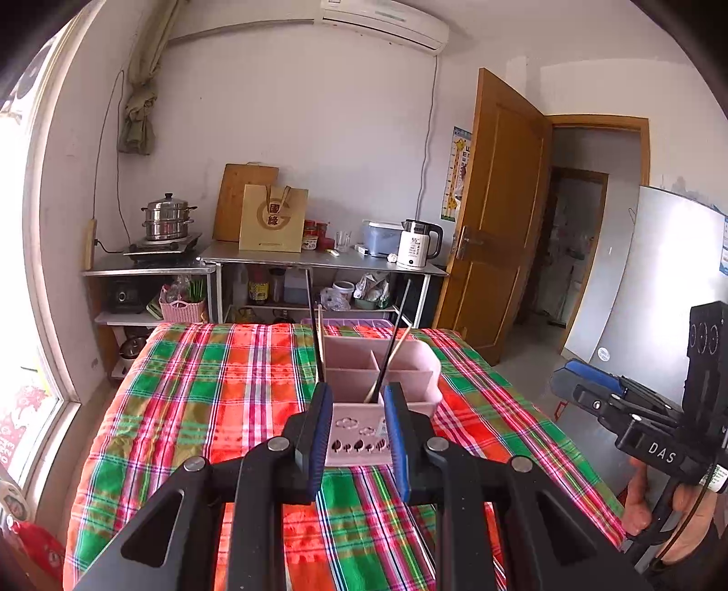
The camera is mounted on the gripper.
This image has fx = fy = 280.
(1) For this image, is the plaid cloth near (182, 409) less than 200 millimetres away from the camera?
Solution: No
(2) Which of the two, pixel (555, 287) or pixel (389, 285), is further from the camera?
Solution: Pixel (555, 287)
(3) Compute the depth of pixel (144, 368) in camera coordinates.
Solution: Roughly 388 millimetres
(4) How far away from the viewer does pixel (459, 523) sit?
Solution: Roughly 48 millimetres
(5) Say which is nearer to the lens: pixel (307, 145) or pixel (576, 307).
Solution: Pixel (307, 145)
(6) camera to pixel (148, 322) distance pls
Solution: Roughly 1031 millimetres
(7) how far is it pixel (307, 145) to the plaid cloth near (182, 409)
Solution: Roughly 1492 millimetres
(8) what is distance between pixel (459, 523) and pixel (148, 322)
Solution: Roughly 1411 millimetres
